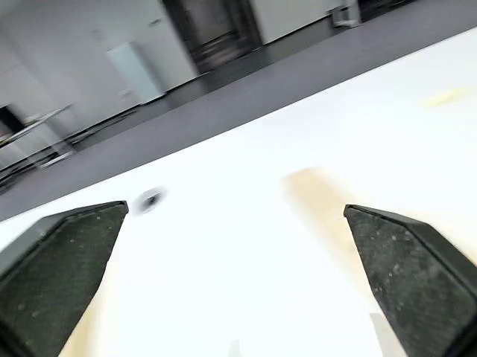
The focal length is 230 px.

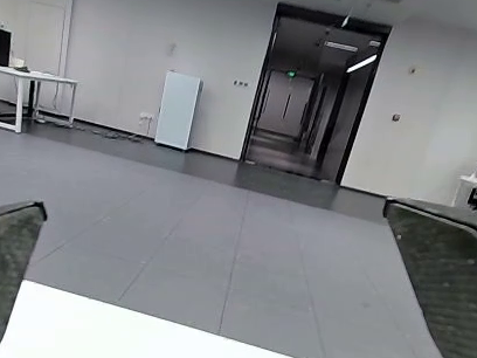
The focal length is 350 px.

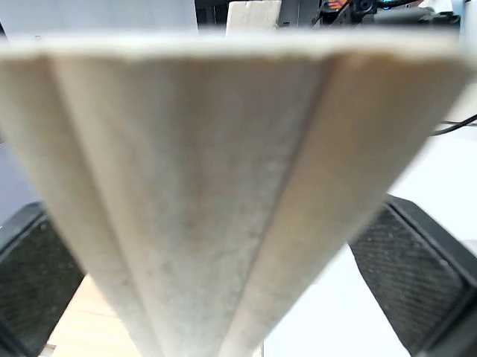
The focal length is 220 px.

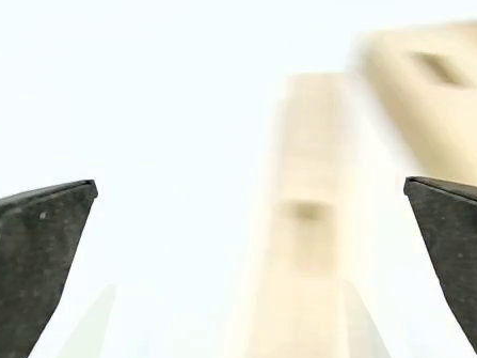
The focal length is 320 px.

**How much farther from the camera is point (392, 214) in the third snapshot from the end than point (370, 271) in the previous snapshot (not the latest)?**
21 millimeters

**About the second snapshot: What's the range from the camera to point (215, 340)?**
422 millimeters

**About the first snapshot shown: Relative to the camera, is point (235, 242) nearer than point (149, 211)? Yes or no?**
yes

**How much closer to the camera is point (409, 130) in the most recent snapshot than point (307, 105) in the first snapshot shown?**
189 millimeters

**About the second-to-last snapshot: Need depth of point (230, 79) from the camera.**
63 millimeters

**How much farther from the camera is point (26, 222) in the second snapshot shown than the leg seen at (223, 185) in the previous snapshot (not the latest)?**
26 millimeters

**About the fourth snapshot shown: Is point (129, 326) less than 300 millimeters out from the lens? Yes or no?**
yes

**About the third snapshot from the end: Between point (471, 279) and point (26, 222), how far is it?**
100 millimeters

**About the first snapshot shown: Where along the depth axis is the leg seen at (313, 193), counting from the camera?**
215 millimeters

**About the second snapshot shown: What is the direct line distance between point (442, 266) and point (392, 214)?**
21 millimeters

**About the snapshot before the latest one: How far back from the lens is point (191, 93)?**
66 millimeters

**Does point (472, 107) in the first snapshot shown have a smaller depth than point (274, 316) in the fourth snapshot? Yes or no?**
no

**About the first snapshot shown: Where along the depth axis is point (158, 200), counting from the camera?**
319 millimeters

